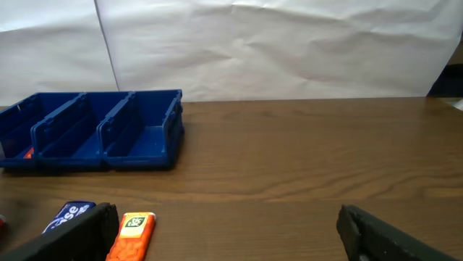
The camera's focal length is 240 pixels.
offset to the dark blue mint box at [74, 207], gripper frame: Left 189 millimetres, down 139 millimetres, forward 129 millimetres
